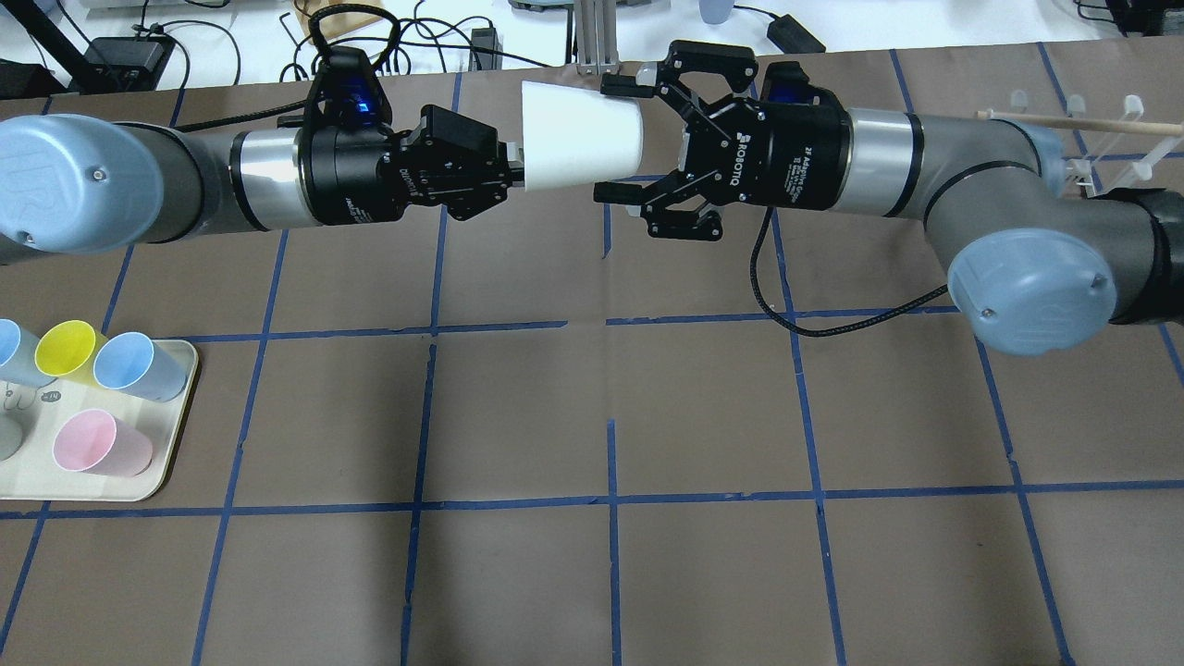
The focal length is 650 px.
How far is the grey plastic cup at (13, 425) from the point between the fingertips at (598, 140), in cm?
89.3
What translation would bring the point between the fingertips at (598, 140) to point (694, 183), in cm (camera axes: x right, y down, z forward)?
7.2, 3.3, -0.1
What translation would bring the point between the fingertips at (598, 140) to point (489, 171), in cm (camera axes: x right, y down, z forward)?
-8.2, 2.1, 0.8
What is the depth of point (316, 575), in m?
0.767
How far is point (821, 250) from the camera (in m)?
0.912
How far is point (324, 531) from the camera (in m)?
0.790
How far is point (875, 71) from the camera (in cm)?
104.0
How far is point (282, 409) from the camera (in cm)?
86.0
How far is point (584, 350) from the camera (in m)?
0.867
